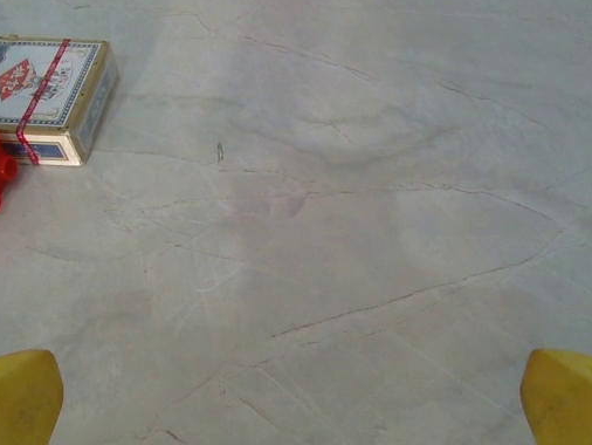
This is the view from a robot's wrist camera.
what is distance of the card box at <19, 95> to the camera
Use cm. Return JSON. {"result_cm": 17.7}
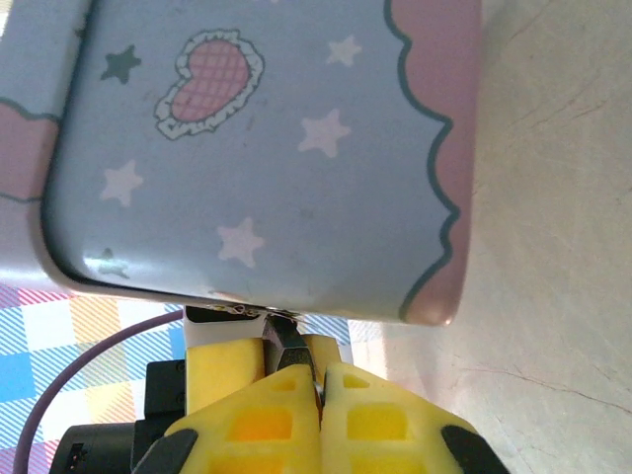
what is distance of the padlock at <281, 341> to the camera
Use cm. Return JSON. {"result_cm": 11.4}
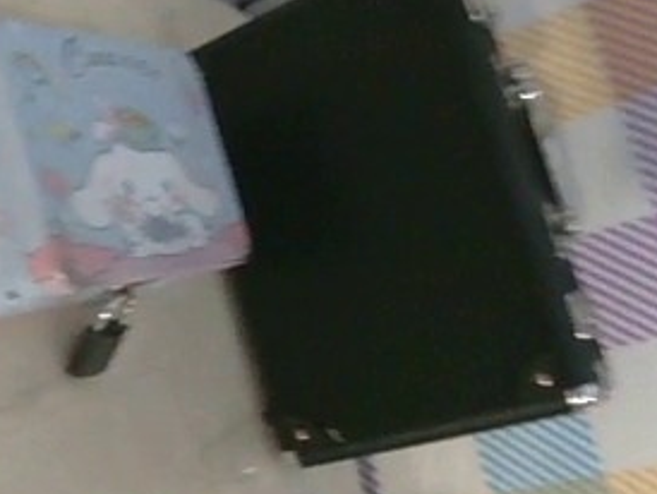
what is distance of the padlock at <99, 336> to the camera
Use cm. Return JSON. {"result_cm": 47.9}
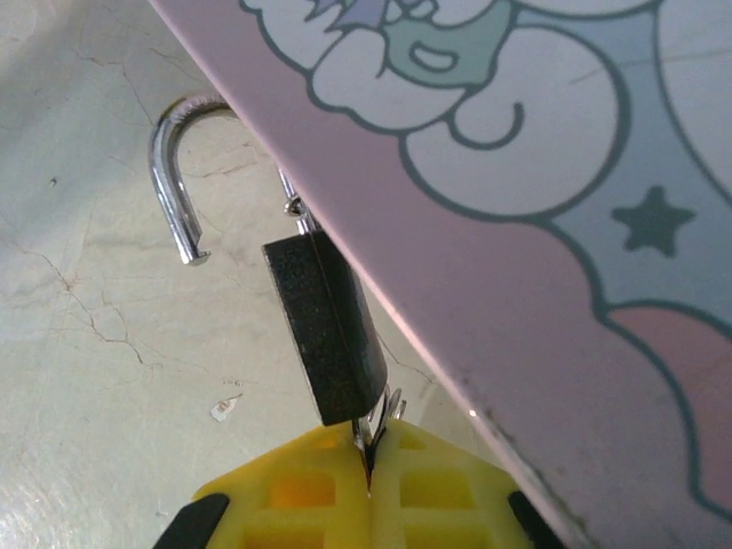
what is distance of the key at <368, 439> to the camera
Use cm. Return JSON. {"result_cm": 8.0}
